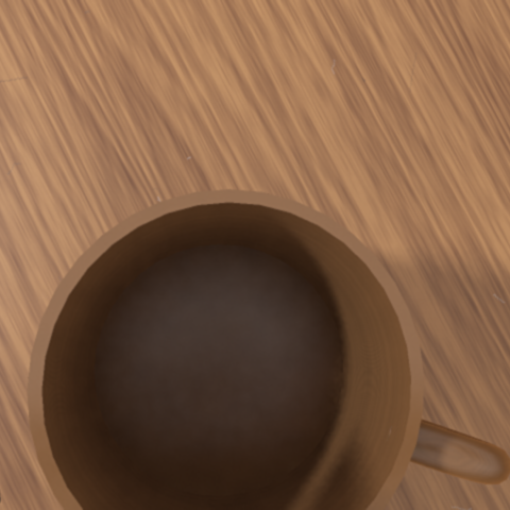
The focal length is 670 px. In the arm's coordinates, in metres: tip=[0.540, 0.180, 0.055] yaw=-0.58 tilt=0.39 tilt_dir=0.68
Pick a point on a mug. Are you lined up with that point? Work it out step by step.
Mug: pixel (234, 368)
Where the gripper would land: (246, 406)
Error right in the image ≈ -0.005 m
Error up in the image ≈ 0.013 m
Image right, in the arm's axes = (cos(yaw), sin(yaw)) = (cos(-0.58), sin(-0.58)) = (0.836, -0.548)
Image up, in the arm's axes = (-sin(yaw), cos(yaw)) = (0.548, 0.836)
Move = error right × image right + error up × image up = -0.005 × (0.836, -0.548) + 0.013 × (0.548, 0.836) = (0.003, 0.014) m
Goal = tip + move = (0.540, 0.180) + (0.003, 0.014) = (0.543, 0.194) m
Distance to move = √(0.003² + 0.014²) = 0.014 m
Lined up (within 0.02 m)? 0.014 < 0.02, so yes
